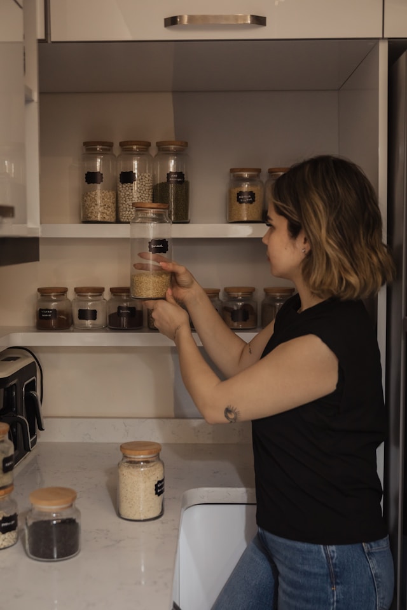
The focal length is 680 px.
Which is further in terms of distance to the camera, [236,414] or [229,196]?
[229,196]

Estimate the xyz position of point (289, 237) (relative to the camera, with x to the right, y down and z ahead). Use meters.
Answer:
(0.19, -0.14, 1.47)

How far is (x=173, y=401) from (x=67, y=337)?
1.48 ft

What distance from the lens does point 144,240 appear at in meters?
1.72

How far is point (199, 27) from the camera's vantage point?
1613 millimetres

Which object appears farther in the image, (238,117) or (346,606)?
(238,117)

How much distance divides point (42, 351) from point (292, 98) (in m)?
1.13

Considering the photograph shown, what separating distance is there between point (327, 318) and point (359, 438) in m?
0.26

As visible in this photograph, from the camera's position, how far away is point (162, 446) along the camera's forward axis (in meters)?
2.16

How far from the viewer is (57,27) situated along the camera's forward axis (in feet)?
5.34

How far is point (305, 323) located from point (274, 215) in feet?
0.84

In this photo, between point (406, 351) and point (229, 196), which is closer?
point (406, 351)

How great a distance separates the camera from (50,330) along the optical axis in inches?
79.3

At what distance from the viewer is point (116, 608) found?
116cm

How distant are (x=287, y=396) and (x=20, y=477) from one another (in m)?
0.88

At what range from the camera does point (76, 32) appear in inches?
64.1

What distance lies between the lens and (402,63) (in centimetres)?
156

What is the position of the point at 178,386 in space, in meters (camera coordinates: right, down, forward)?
(-0.08, 0.26, 2.20)

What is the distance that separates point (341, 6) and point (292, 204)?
543 mm

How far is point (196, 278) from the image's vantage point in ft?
7.11

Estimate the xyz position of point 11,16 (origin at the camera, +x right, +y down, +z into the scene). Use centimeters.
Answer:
(-40, -61, 142)

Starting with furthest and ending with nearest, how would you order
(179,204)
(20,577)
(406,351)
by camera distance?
1. (179,204)
2. (406,351)
3. (20,577)

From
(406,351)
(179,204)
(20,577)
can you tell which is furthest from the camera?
(179,204)
